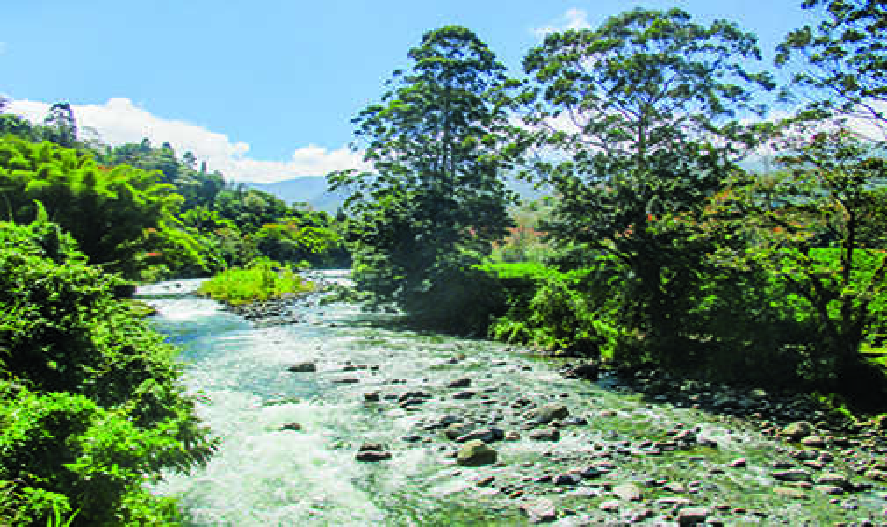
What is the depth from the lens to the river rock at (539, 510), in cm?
462.3
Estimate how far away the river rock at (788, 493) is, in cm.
496.5
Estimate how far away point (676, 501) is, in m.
4.77
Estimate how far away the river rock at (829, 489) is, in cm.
498.0
